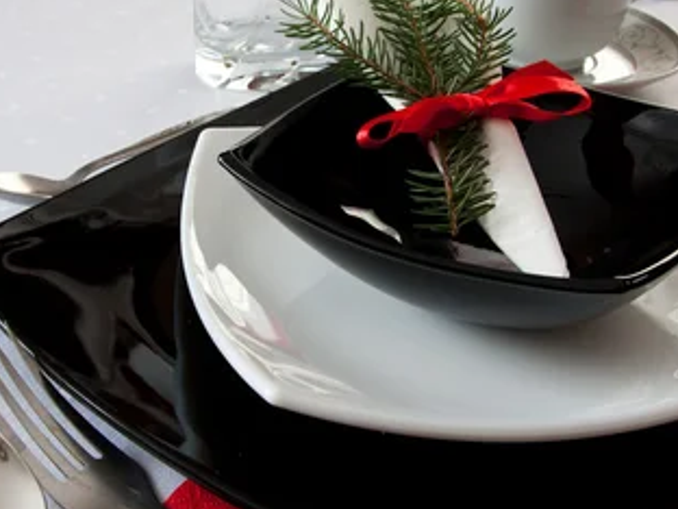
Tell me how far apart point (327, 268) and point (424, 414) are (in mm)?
93

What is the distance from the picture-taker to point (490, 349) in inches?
12.9

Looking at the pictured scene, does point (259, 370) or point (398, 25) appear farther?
point (398, 25)

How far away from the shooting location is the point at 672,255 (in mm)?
307

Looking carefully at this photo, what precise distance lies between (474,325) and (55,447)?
0.44 feet

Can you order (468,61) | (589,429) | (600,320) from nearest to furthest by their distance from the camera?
(589,429)
(600,320)
(468,61)

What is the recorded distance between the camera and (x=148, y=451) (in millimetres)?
298

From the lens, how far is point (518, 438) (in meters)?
0.28

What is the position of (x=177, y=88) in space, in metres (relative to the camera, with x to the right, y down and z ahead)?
(-0.09, -0.09, 0.59)

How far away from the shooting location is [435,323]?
341mm

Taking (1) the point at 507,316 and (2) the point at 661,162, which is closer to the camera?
(1) the point at 507,316

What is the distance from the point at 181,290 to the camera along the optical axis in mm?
365

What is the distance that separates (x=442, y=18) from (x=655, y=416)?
192 mm

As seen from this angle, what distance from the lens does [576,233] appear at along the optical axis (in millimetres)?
380

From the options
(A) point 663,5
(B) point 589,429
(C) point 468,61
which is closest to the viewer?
(B) point 589,429

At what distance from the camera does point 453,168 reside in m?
0.36

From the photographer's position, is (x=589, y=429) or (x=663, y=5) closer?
(x=589, y=429)

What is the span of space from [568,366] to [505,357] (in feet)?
0.06

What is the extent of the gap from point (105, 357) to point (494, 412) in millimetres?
122

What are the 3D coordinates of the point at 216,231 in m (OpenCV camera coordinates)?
(-0.04, -0.01, 0.37)

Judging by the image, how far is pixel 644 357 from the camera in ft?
1.05

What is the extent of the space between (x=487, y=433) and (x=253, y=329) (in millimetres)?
80

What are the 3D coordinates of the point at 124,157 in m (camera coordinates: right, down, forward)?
(-0.10, -0.05, 0.50)
